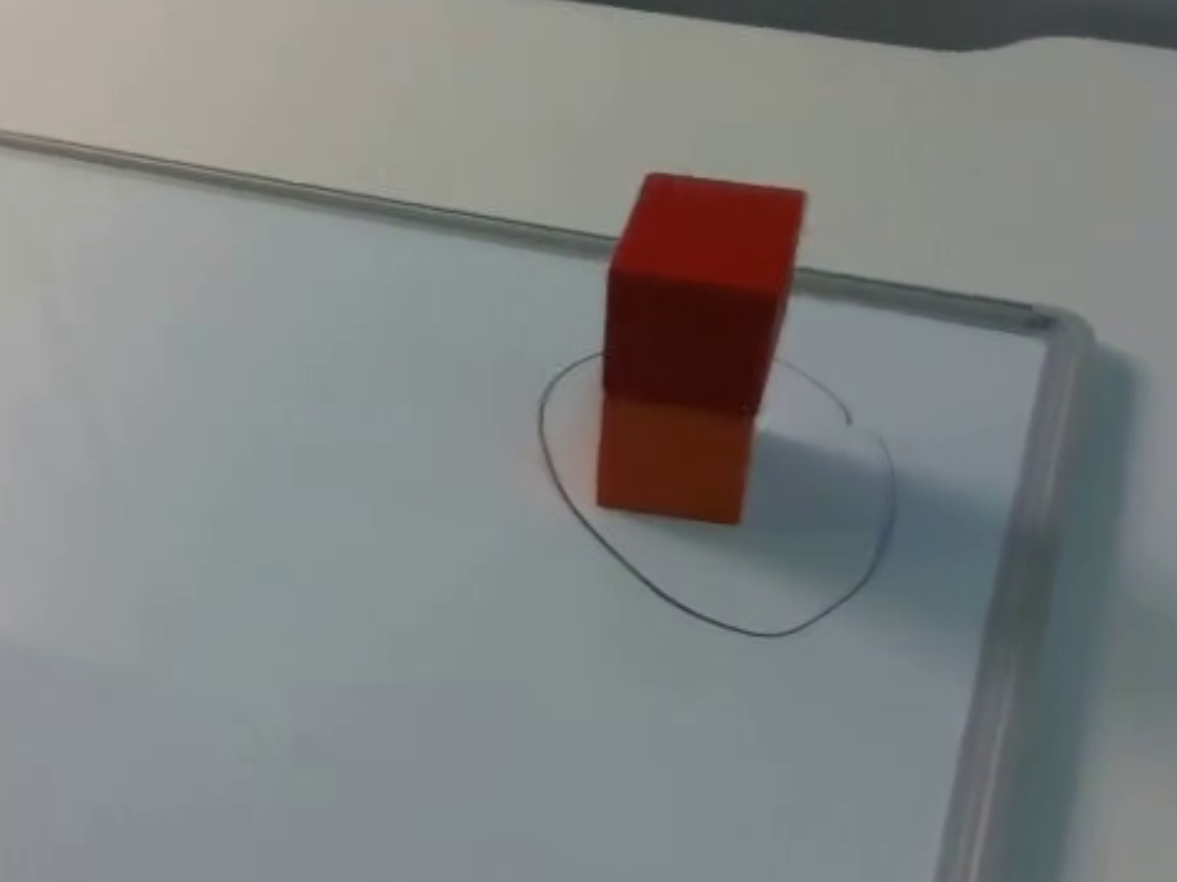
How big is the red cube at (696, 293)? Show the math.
True size ≈ 6.8 cm
Edge pixels: (676, 405), (717, 181)
Size in the image = √((717 - 676)² + (405 - 181)²) = 228 px
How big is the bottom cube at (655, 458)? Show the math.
True size ≈ 4.8 cm
Edge pixels: (598, 451), (747, 470)
Size in the image = √((747 - 598)² + (470 - 451)²) = 150 px
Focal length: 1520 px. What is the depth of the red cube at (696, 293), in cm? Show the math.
Distance = focal length × true size / size in the image = 1520 × 6.8 / 228 = 45.3 cm
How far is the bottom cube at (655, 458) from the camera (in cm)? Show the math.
Distance = focal length × true size / size in the image = 1520 × 4.8 / 150 = 48.6 cm
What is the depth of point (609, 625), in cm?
48.4
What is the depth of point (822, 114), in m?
0.677
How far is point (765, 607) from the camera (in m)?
0.486
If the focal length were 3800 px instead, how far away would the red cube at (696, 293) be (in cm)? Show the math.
Distance = focal length × true size / size in the image = 3800 × 6.8 / 228 = 113.3 cm
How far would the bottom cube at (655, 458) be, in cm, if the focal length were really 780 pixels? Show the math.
Distance = focal length × true size / size in the image = 780 × 4.8 / 150 = 25.0 cm
